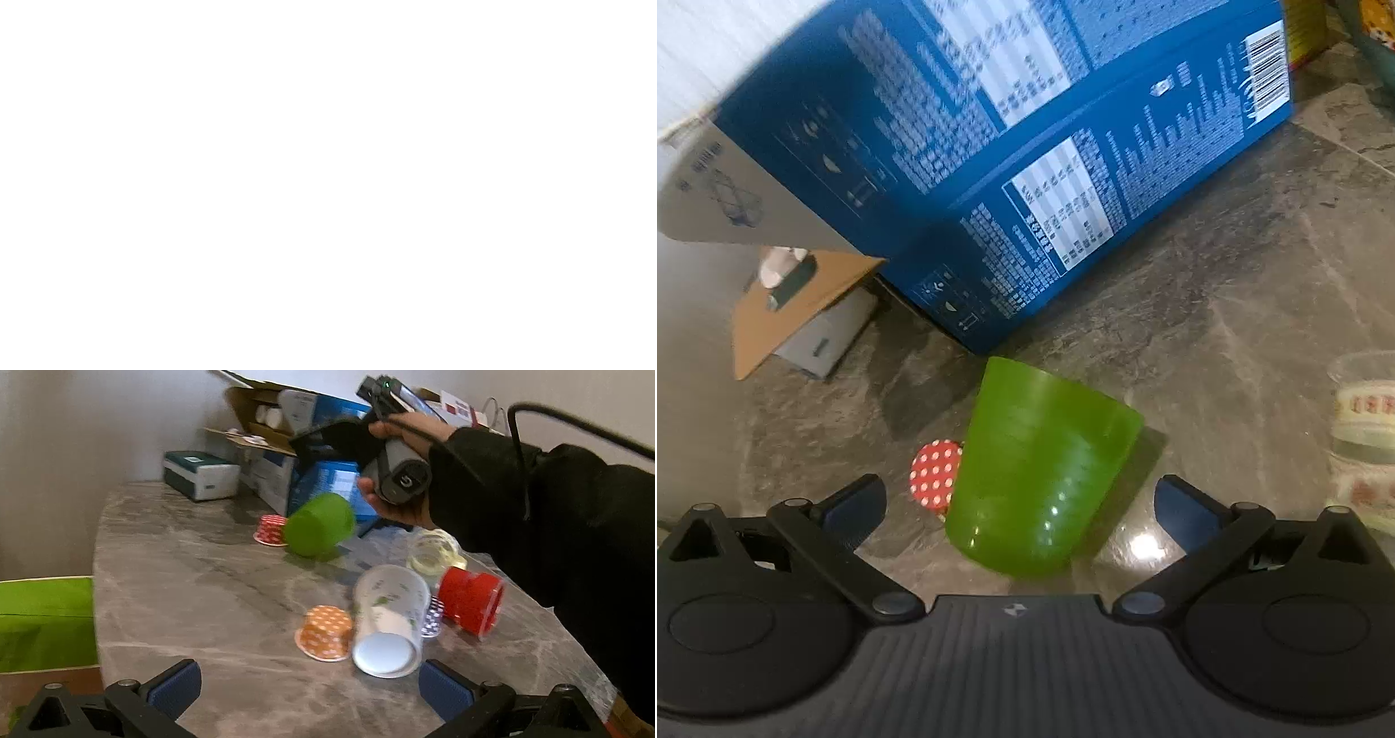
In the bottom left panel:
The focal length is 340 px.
<question>How far is the white leaf-print paper cup @ 388,624 away from the green box @ 28,621?</question>
<answer>34.8 cm</answer>
<question>How wide is the white leaf-print paper cup @ 388,624, for grasping purposes?</question>
<answer>5.8 cm</answer>
<question>distance camera the white leaf-print paper cup @ 388,624</question>
<answer>25.2 cm</answer>
<question>what depth is the red cup @ 472,601 at</question>
<answer>32.6 cm</answer>
